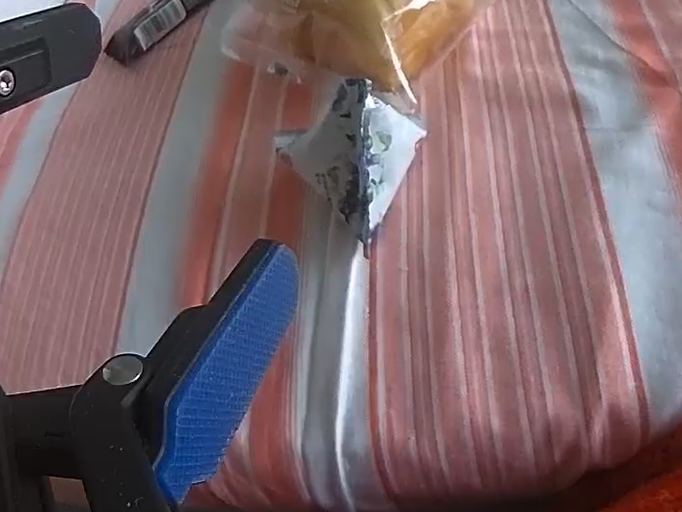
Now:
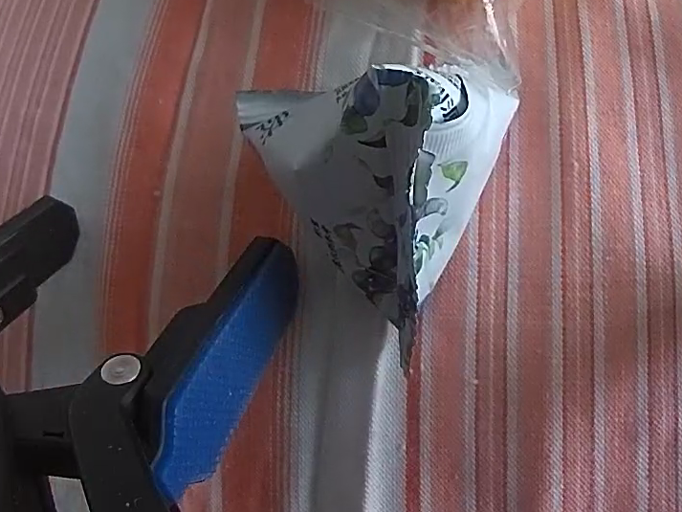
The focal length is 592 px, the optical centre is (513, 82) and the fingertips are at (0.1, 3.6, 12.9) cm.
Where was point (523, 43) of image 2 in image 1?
[427, 104]
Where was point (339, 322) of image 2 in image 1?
[327, 246]
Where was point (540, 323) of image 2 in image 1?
[441, 235]
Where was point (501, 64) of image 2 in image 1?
[415, 113]
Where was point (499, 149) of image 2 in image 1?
[414, 150]
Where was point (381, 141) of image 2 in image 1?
[348, 114]
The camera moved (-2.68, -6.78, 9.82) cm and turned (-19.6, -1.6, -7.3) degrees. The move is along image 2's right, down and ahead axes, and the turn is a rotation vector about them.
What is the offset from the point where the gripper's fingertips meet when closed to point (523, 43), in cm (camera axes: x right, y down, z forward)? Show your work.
Same point in image 1: (427, 104)
Lens distortion: small
Without the rotation = (427, 104) rotated by (19.6, 1.6, 7.3) degrees = (451, -114)
Parallax in y = -114 - 43 = -157 px
Pixels from centre = -114 - 82 = -196 px
Depth = (focal length * move down - pixels from centre * move ahead) / parallax = (592 * (-6.78) - (-196) * 9.82) / (-157) = (-4013.76 - (-1924.72)) / (-157) = -2089.04 / (-157) = 13.3 cm
Right of the camera = (x - centre x) * depth / focal length = (523 - 513) * 13.3 / 592 = 0.2 cm
Down from the camera = (y - centre y) * depth / focal length = (43 - 82) * 13.3 / 592 = -0.9 cm
Offset = (right, down, depth) - fingertips = (0.2, -0.9, 13.3) - (0.1, 3.6, 12.9) = (0.1, -4.5, 0.4) cm
Would closing now pinch that exact spot? no
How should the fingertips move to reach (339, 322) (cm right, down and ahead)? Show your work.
Same point in image 1: (327, 246)
Lens distortion: noticeable, but triangulation still works here
Without the rotation = (327, 246) rotated by (19.6, 1.6, 7.3) degrees = (344, 17)
Parallax in y = 17 - 322 = -305 px
Pixels from centre = 17 - 82 = -65 px
Depth = (focal length * move down - pixels from centre * move ahead) / parallax = (592 * (-6.78) - (-65) * 9.82) / (-305) = (-4013.76 - (-638.3)) / (-305) = -3375.46 / (-305) = 11.1 cm
Right of the camera ~ -3.6 cm
Down from the camera ~ 4.9 cm
Offset = (right, down, depth) - fingertips = (-3.6, 4.9, 11.1) - (0.1, 3.6, 12.9) = (-3.7, 1.3, -1.8) cm
Would closing now pinch that exact spot? maybe
